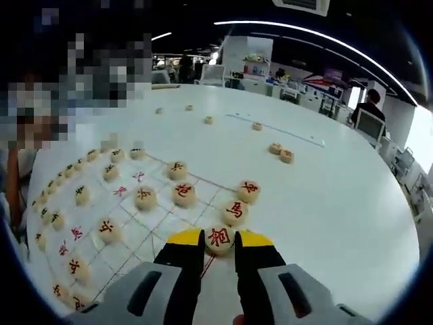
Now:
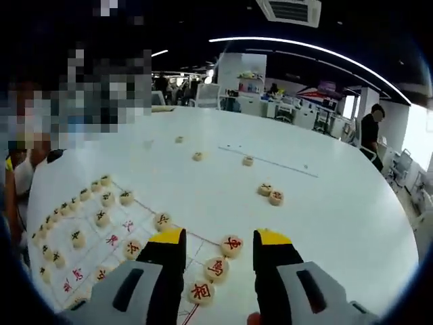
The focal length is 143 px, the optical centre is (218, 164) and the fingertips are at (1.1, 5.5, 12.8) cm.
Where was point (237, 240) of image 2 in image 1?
[253, 185]
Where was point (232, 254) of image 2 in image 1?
[250, 198]
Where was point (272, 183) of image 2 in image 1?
[281, 145]
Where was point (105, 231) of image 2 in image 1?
[113, 184]
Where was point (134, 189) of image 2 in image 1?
[146, 146]
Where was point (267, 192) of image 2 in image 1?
[278, 150]
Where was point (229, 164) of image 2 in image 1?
[239, 128]
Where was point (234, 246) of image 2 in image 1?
[251, 189]
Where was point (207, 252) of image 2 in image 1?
[224, 197]
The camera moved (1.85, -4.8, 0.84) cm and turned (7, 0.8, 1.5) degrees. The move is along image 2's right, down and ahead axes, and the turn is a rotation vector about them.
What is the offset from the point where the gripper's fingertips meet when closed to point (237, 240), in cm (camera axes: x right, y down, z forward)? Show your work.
Match in image 1: (253, 185)
Lens distortion: too large to triangulate
Depth by eye ≈ 15.3 cm
Right of the camera ≈ 2.2 cm
Down from the camera ≈ 9.2 cm
Offset = (right, down, depth) - fingertips = (2.2, 9.2, 15.3) - (1.1, 5.5, 12.8) = (1.1, 3.7, 2.5) cm
Is that point where the fingertips would close? no
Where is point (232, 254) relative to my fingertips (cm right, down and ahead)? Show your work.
Match in image 1: (250, 198)
Lens distortion: too large to triangulate
Depth by eye ≈ 14.0 cm
Right of the camera ≈ 1.5 cm
Down from the camera ≈ 10.3 cm
Offset = (right, down, depth) - fingertips = (1.5, 10.3, 14.0) - (1.1, 5.5, 12.8) = (0.4, 4.8, 1.2) cm
Is that point where the fingertips would close? no
